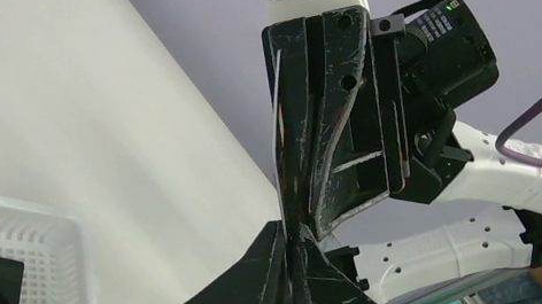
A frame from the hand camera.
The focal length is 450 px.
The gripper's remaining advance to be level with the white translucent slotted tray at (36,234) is 13.8 cm.
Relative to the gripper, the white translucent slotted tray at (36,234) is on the left.
